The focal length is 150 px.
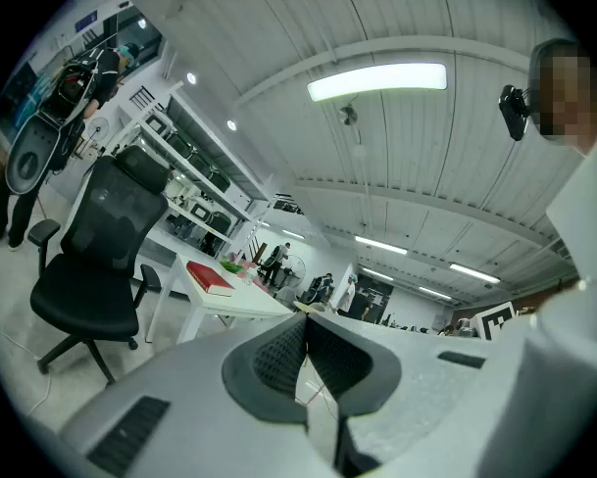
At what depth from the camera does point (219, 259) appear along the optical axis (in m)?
2.275

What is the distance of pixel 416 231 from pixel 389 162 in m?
1.697

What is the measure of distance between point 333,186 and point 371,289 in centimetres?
463.2

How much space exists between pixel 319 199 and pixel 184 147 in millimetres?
2825

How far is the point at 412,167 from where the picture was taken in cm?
152.0

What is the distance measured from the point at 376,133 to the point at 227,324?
3088 millimetres

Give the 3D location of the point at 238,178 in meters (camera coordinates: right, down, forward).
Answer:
(-0.903, -0.909, 2.058)

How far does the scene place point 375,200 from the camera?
8.083 feet

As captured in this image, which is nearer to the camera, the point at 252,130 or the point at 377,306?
the point at 252,130

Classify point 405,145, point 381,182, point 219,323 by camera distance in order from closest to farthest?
1. point 405,145
2. point 219,323
3. point 381,182

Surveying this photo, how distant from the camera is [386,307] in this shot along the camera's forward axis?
483.3cm

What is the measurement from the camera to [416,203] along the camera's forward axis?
1741 mm

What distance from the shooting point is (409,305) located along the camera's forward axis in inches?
178.33

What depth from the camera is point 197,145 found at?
5.290ft

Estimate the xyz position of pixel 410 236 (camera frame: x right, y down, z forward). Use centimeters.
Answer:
(243.9, -5.9, 275.0)

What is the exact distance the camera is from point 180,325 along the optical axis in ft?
3.748

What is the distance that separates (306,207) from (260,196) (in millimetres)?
1685

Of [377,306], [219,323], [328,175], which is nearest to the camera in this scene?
[219,323]

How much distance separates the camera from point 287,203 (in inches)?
249.42

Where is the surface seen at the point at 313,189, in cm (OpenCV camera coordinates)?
(29.0, -99.1, 284.9)

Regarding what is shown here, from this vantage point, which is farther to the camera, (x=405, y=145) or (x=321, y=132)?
(x=321, y=132)

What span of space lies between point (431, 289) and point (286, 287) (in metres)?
5.026

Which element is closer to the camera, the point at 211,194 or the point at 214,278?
the point at 214,278
